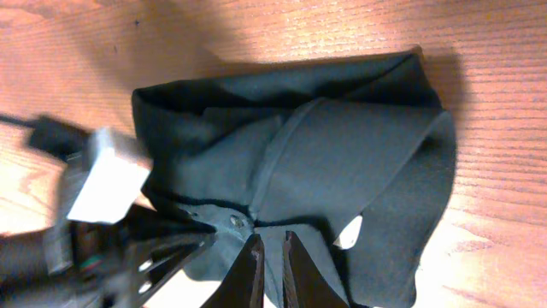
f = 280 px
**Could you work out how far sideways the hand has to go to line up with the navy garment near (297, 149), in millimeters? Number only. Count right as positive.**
14

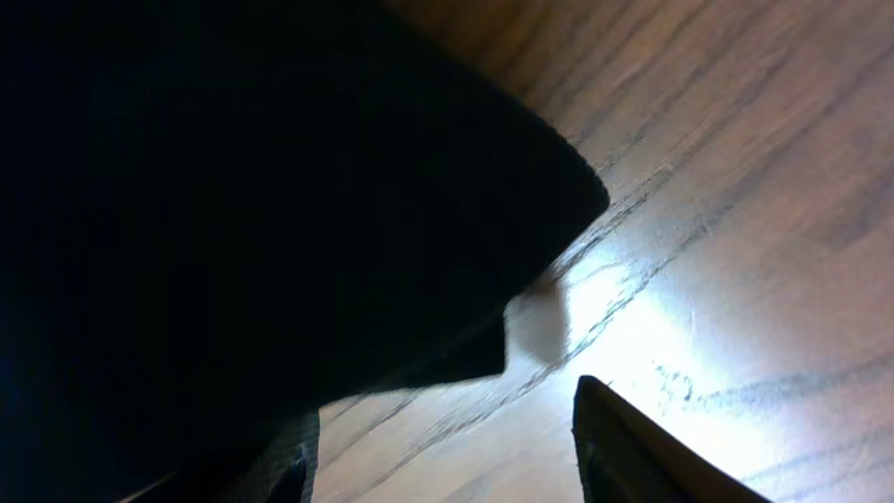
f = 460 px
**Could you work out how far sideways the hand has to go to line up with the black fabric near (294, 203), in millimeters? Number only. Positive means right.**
-26

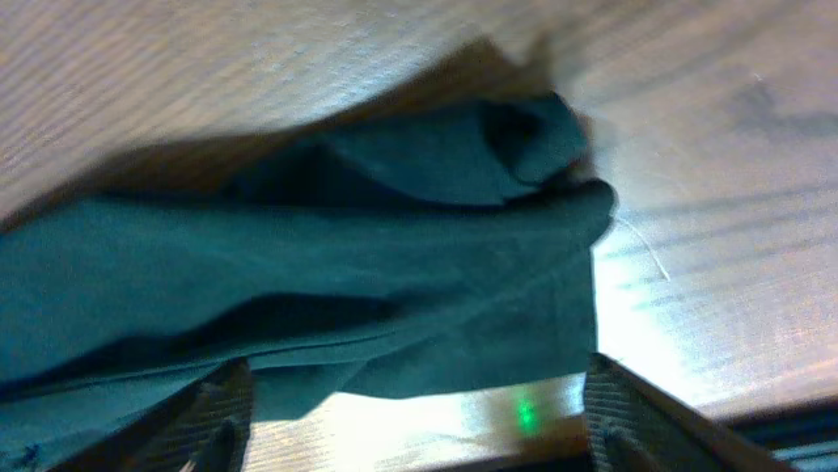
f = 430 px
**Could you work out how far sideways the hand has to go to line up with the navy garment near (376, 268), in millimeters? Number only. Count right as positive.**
-17

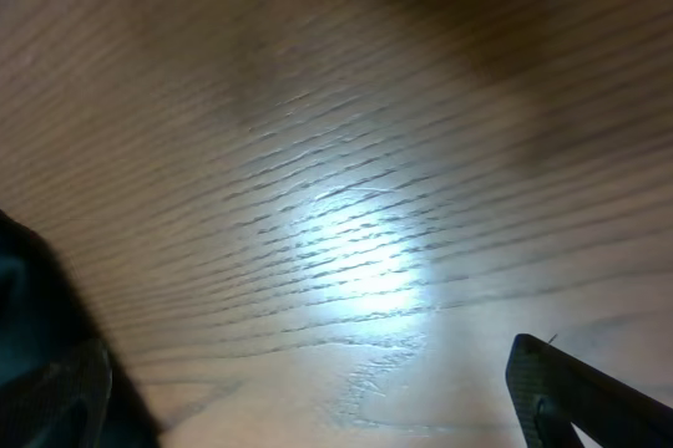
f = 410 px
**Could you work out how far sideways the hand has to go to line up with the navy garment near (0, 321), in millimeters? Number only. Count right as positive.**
-148

